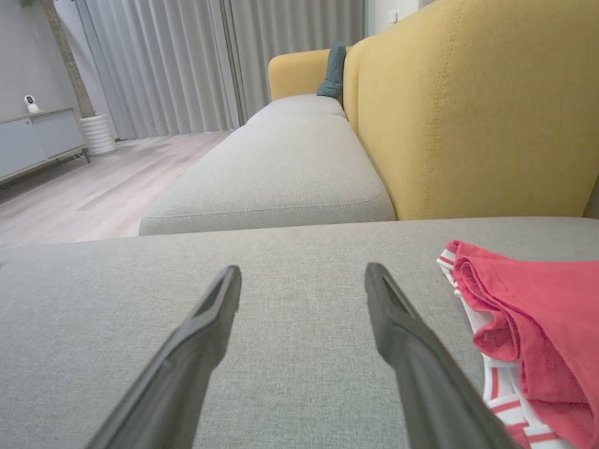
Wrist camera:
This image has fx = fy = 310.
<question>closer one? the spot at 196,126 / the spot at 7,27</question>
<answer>The spot at 7,27, it seems.</answer>
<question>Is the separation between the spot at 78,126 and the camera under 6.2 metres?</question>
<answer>yes</answer>
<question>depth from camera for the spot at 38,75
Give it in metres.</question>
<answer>Around 2.78 metres.</answer>
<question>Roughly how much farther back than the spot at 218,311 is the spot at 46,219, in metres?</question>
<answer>Estimated 1.59 metres.</answer>
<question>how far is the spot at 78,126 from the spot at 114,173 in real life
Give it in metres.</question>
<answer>0.86 metres</answer>
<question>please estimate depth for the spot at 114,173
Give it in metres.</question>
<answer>2.43 metres, roughly.</answer>
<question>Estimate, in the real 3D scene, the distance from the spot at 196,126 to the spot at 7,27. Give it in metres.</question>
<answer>About 1.82 metres apart.</answer>
